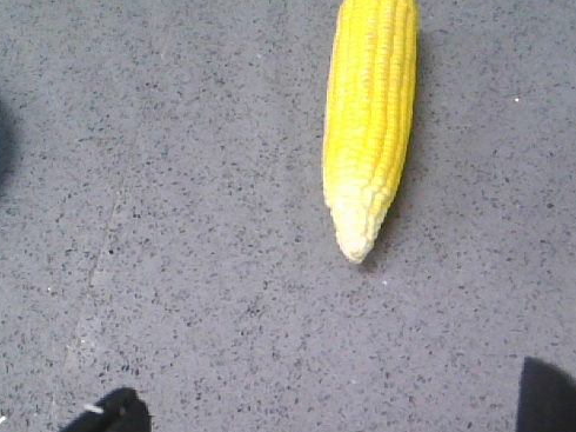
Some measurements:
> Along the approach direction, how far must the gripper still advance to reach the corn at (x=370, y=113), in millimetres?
204
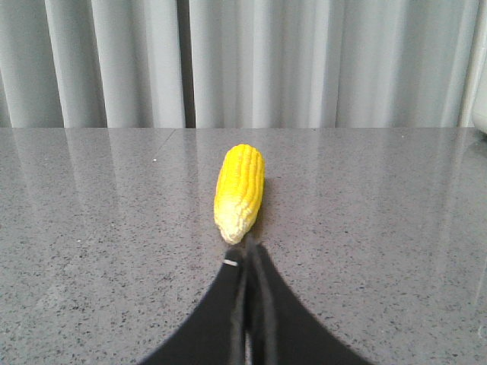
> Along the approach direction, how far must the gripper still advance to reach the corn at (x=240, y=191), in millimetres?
214
